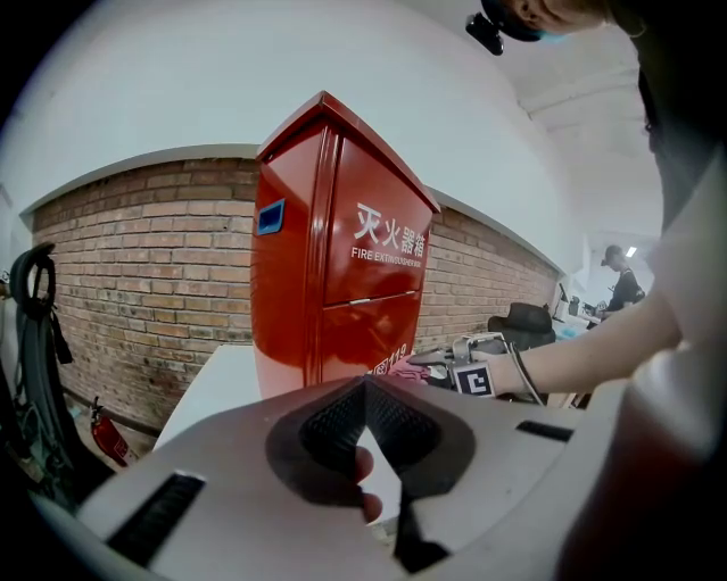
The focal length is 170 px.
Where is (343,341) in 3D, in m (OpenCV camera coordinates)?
(-0.026, 0.065, 0.211)

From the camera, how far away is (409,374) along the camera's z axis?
309mm

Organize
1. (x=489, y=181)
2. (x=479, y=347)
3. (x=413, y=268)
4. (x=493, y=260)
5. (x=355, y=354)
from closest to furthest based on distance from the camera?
(x=355, y=354) < (x=479, y=347) < (x=413, y=268) < (x=489, y=181) < (x=493, y=260)

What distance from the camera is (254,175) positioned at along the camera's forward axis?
0.481m

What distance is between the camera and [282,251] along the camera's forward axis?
17.6cm

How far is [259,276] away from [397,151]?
605 mm

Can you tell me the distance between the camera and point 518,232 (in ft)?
2.750

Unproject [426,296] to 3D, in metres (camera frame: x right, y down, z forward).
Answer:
(0.315, 0.029, 0.839)

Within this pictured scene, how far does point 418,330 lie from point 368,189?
801 millimetres

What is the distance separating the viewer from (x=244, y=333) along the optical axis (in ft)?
1.884

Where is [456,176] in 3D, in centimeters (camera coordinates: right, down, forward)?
(39.6, -48.3, 60.0)

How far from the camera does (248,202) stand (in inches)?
19.61

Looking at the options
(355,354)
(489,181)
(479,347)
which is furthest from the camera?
(489,181)

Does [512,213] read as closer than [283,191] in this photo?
No

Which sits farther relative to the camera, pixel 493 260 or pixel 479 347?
pixel 493 260

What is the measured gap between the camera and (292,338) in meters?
0.177

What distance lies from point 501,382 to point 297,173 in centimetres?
36.4

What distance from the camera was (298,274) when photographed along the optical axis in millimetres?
160

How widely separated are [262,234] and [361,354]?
0.222 metres

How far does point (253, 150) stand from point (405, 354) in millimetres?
738

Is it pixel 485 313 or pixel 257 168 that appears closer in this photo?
pixel 257 168

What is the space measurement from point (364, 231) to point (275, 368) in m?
0.225

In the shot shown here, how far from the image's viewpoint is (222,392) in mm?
340
